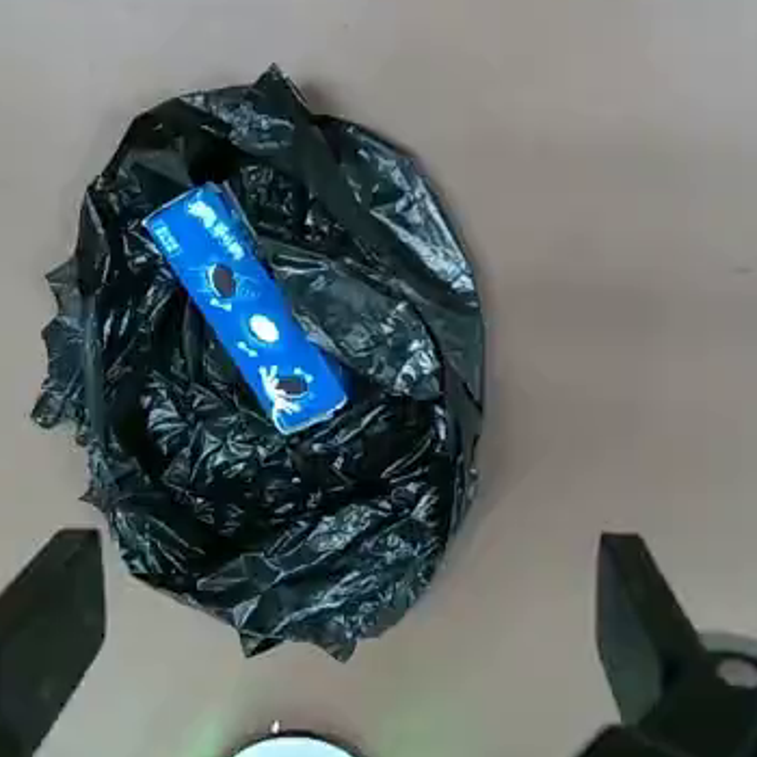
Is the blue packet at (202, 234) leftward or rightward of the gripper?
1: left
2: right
1
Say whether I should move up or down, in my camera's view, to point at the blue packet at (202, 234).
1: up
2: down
1
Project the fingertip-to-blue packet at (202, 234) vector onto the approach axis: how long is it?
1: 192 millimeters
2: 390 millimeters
2
